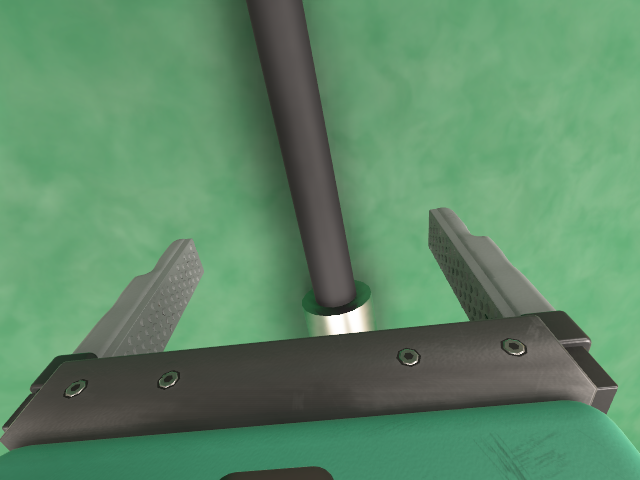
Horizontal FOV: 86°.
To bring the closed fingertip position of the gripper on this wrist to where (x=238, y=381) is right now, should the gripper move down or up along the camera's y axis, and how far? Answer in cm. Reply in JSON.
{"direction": "down", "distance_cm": 2.8}

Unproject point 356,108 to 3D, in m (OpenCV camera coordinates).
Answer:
(0.026, -0.095, 0.249)

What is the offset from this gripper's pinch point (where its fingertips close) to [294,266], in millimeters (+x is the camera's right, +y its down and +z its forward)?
(-16, 20, 112)

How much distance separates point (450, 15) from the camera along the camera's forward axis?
0.797ft

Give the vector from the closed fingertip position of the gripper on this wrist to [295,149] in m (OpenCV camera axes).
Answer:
(-0.011, -0.057, 0.047)

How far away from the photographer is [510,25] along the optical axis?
255mm

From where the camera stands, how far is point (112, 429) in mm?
64

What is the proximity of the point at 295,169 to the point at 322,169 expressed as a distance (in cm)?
1.7

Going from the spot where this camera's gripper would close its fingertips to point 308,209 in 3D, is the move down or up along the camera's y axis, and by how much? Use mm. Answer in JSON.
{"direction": "up", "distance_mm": 21}

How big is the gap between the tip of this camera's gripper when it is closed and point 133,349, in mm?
85

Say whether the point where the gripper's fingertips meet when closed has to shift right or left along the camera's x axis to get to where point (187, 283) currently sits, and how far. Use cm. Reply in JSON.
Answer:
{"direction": "left", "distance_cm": 5.5}

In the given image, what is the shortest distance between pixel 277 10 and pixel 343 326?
19.7 centimetres

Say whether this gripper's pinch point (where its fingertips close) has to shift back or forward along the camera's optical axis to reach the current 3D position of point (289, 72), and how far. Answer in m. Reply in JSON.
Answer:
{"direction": "forward", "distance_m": 0.031}

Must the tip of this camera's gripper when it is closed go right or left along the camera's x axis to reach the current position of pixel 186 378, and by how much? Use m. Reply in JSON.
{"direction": "left", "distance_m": 0.024}

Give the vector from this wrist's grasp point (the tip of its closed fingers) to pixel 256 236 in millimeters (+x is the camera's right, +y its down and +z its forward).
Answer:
(-44, -4, 97)

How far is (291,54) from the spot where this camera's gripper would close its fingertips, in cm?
11.0

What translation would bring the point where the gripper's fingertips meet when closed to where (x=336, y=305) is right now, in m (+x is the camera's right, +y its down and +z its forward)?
(0.016, 0.046, 0.083)

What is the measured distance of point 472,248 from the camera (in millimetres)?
122

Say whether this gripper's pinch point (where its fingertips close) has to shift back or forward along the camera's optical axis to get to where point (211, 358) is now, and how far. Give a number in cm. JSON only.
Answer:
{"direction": "back", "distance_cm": 8.9}

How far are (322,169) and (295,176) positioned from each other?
0.018 metres
